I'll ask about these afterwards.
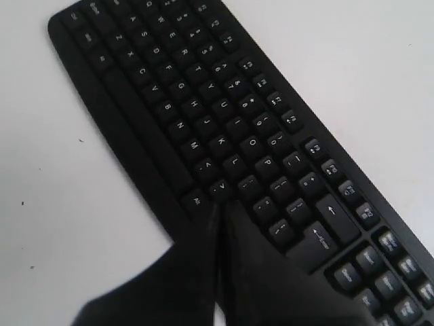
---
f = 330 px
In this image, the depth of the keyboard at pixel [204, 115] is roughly 10.4in.
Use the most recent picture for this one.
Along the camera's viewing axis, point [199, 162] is 10.0in out.
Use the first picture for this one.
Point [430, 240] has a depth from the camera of 10.2in.
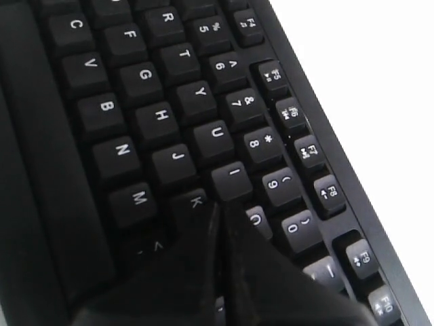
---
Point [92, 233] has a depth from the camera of 4.6in.
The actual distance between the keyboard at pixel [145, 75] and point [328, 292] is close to 4.2in.
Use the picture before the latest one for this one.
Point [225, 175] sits 9.8in from the camera.
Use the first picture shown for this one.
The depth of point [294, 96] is 10.5in.
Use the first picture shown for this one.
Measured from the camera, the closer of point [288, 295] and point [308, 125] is point [288, 295].
